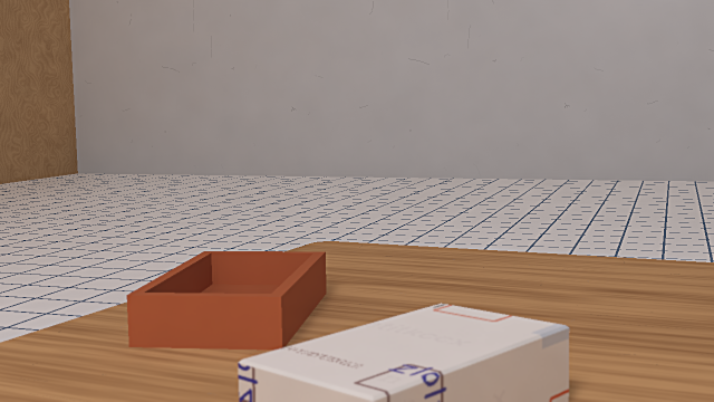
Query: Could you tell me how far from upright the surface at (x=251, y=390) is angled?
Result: 0 degrees.
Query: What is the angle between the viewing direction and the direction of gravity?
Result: 84 degrees.
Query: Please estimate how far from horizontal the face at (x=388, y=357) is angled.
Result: 0 degrees.
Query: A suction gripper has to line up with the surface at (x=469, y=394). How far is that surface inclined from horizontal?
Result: 90 degrees.
